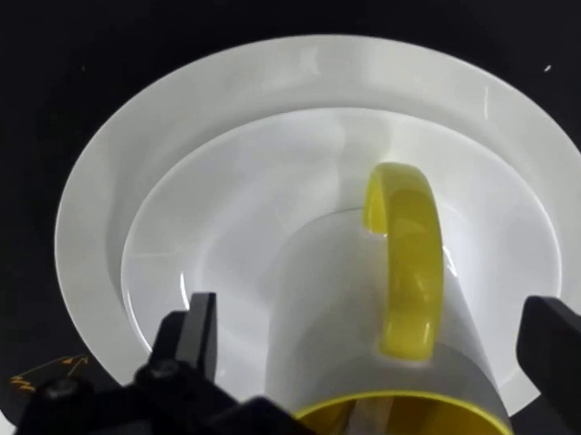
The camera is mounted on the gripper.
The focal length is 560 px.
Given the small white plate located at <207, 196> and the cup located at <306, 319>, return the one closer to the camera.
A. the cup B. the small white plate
A.

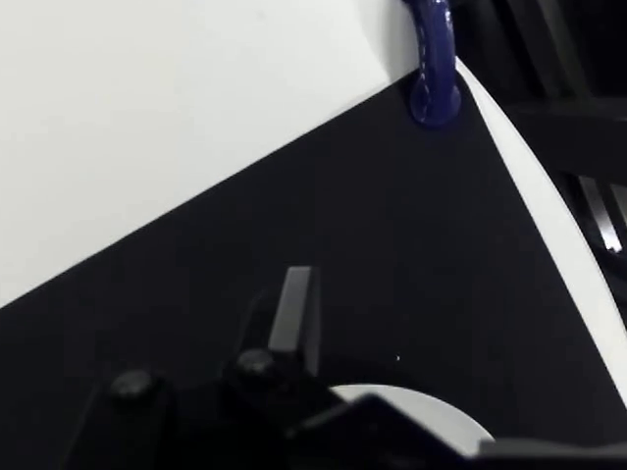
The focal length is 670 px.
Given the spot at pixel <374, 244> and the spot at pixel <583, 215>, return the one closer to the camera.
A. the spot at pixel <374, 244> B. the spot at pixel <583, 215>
A.

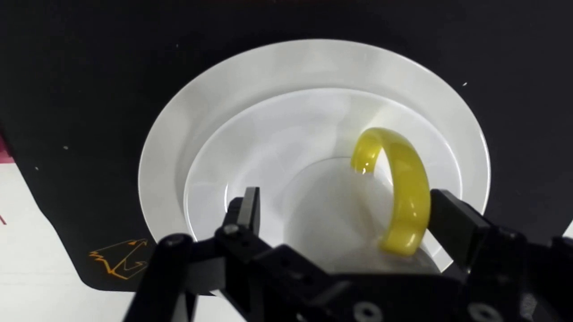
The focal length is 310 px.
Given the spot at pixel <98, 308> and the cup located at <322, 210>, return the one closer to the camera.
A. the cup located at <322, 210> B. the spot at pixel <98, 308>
A.

